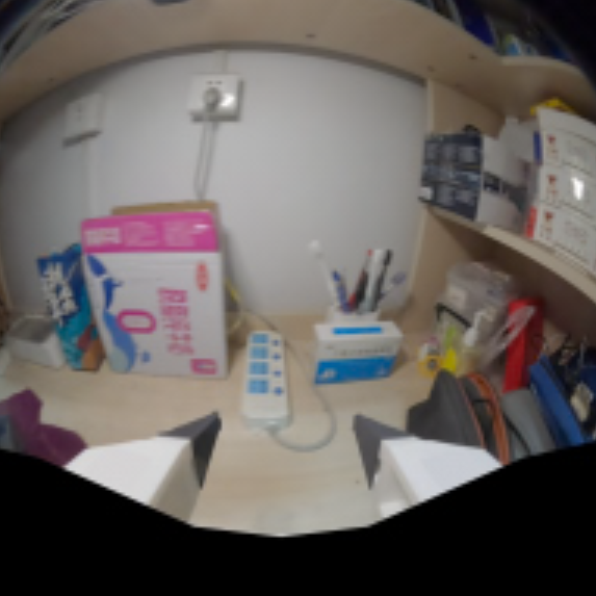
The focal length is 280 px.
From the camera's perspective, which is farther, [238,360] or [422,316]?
[422,316]

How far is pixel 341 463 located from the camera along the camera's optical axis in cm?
31.7

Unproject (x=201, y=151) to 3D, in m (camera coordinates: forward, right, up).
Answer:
(0.403, -0.165, 0.255)

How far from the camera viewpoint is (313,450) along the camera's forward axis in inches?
13.17

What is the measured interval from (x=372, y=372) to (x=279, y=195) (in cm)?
38.0

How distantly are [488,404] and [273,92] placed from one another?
25.66 inches

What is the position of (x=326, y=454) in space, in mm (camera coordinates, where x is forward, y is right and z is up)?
(331, 41, -215)

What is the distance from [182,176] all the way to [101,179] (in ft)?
0.617

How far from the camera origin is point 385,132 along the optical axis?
0.481 meters

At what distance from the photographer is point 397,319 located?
0.609 m

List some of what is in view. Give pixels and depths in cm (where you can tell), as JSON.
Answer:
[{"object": "wall socket", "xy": [216, 98], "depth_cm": 35.4}, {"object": "blue carton", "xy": [70, 304], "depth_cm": 32.7}, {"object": "white power strip", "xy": [263, 379], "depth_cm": 41.5}, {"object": "blue-and-white box", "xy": [357, 351], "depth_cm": 43.3}, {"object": "purple cloth", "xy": [17, 422]}, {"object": "pale wooden desk", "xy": [291, 457], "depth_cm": 32.3}]

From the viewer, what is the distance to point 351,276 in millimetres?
620

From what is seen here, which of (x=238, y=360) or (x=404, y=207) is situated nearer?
(x=238, y=360)

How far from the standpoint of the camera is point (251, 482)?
280mm

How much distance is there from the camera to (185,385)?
0.419 meters

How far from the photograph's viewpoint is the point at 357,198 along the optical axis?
53.9 cm

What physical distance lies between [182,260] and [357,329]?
0.289 meters

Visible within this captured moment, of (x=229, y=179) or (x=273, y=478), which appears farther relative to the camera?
(x=229, y=179)
